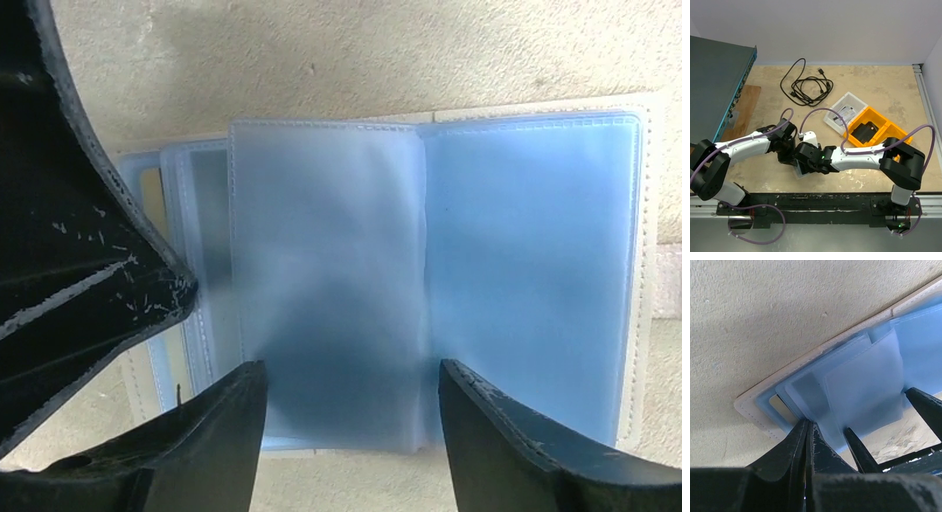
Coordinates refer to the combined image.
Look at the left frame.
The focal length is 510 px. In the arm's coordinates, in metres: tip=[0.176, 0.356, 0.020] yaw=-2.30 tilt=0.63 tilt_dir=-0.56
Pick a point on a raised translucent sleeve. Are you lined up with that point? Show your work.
Raised translucent sleeve: pixel (326, 258)
Going straight down, the gripper lands at: (352, 377)
Error right in the picture: about -0.006 m
Error up in the picture: about 0.035 m
Picture right, in the arm's axes = (cos(yaw), sin(yaw)) = (cos(-2.30), sin(-2.30)) = (-0.666, -0.746)
Picture up, in the arm's axes = (-sin(yaw), cos(yaw)) = (0.746, -0.666)
Move = error right * picture right + error up * picture up = -0.006 * (-0.666, -0.746) + 0.035 * (0.746, -0.666) = (0.030, -0.019) m
Target = tip + move = (0.176, 0.356) + (0.030, -0.019) = (0.206, 0.337) m
Distance to move = sqrt(0.030^2 + (-0.019)^2) = 0.036 m
Lined up (within 0.02 m)? 0.036 >= 0.02, so no
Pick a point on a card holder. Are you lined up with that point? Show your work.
Card holder: pixel (530, 258)
Going straight down, the gripper lands at: (352, 377)
Error right in the picture: about 0.049 m
Error up in the picture: about 0.036 m
Picture right, in the arm's axes = (cos(yaw), sin(yaw)) = (cos(-2.30), sin(-2.30)) = (-0.666, -0.746)
Picture up, in the arm's axes = (-sin(yaw), cos(yaw)) = (0.746, -0.666)
Move = error right * picture right + error up * picture up = 0.049 * (-0.666, -0.746) + 0.036 * (0.746, -0.666) = (-0.006, -0.061) m
Target = tip + move = (0.176, 0.356) + (-0.006, -0.061) = (0.170, 0.295) m
Distance to move = sqrt((-0.006)^2 + (-0.061)^2) = 0.061 m
Lined up (within 0.02 m)? 0.061 >= 0.02, so no
